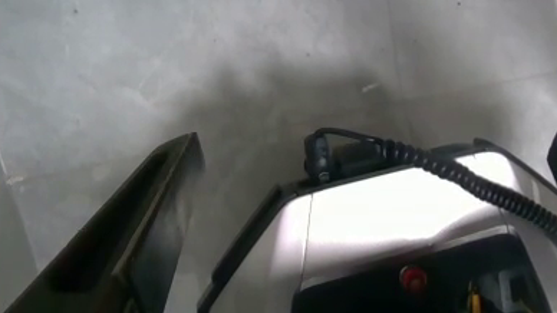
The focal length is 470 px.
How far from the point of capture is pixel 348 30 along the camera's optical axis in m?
0.67

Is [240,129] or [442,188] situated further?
[240,129]

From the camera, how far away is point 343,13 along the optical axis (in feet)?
2.17

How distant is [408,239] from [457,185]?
7.4cm

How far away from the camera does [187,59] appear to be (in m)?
0.65

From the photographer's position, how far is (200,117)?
0.67 metres

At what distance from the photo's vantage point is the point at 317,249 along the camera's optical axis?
465 mm

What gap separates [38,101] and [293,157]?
34.0 centimetres

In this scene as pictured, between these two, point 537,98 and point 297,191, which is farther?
point 537,98

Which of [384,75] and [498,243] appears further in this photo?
[384,75]

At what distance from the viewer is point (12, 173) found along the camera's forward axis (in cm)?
65.8

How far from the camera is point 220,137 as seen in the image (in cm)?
67.4

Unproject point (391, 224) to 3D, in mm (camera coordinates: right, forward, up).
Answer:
(114, 458, -69)

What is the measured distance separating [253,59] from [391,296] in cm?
36.9

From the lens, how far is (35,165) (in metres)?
0.66

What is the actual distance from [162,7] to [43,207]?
31.2cm

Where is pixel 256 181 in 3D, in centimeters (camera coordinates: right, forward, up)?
(-3.0, 69.0, -3.7)

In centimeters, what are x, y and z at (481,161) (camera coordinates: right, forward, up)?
(21.0, 45.8, -0.5)

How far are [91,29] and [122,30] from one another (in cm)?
3.8

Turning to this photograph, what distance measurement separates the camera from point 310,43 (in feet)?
2.18

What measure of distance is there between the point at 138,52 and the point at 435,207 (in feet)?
1.43
